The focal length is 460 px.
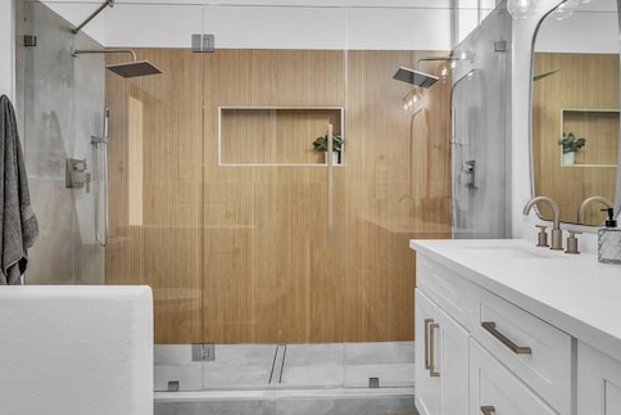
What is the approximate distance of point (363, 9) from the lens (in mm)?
2428

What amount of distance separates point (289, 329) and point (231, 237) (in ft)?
1.90

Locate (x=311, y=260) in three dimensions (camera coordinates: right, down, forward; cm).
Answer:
(1, 28, 245)

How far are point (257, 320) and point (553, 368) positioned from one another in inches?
69.5

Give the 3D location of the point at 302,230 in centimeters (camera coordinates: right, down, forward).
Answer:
(-4, 12, 244)

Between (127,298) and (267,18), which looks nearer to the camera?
(127,298)

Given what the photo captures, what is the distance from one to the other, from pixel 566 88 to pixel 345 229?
1196mm

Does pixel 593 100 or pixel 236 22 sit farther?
pixel 236 22

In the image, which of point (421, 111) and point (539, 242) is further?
point (421, 111)

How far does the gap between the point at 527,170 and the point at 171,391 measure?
2.09 metres

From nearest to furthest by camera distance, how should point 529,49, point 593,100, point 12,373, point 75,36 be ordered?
1. point 12,373
2. point 593,100
3. point 529,49
4. point 75,36

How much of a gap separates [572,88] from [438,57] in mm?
779

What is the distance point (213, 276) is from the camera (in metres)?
2.44

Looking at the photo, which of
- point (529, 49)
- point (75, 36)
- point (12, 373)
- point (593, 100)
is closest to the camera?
point (12, 373)

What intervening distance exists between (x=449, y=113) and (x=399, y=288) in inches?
37.6

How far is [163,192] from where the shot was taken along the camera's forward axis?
7.86 feet

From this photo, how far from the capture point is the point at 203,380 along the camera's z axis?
2.40 meters

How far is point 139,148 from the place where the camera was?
94.0 inches

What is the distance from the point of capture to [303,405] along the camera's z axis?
232 cm

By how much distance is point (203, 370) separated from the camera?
7.91ft

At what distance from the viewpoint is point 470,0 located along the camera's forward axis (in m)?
3.10

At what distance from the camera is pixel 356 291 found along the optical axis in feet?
8.07

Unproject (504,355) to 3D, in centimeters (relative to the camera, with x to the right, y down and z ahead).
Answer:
(49, 37, 114)
